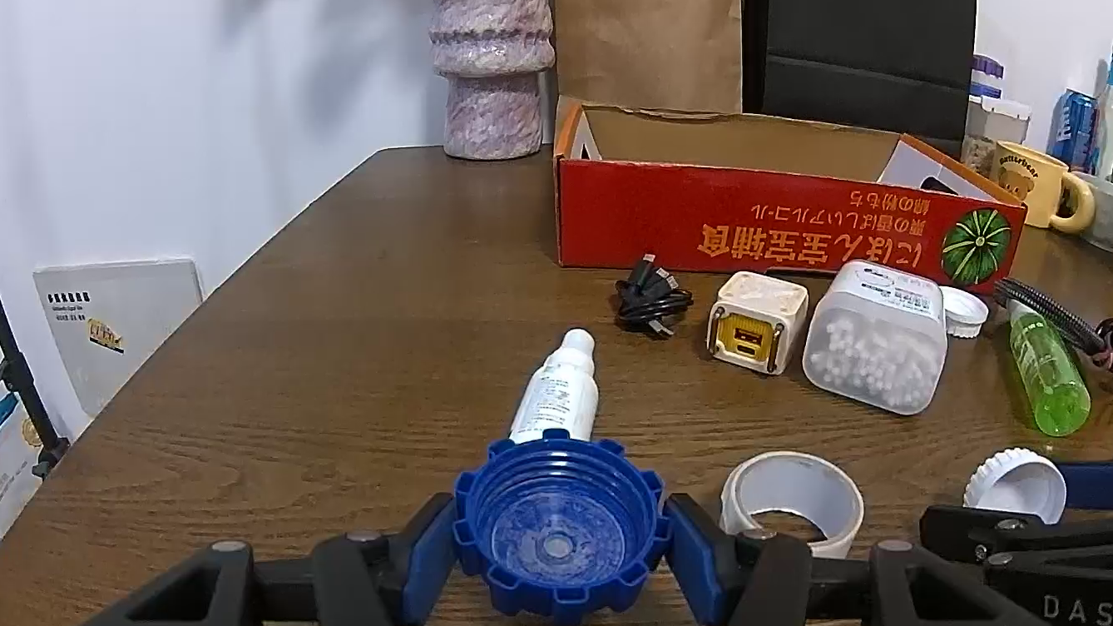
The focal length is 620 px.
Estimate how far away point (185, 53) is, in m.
0.675
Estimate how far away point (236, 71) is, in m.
0.693
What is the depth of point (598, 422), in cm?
25.9
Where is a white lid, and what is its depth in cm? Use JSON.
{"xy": [1017, 481], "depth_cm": 17.8}
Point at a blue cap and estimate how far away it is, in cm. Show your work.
Location: (560, 526)
Edges: (456, 503), (662, 552)
Size in pixels = √((662 - 456)² + (552 - 503)²) = 212 px
True size ≈ 4.9 cm
Distance from the camera = focal length · true size / size in pixels = 620 · 4.9 / 212 = 14.3 cm
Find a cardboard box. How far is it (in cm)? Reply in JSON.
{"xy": [699, 191], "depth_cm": 35.7}
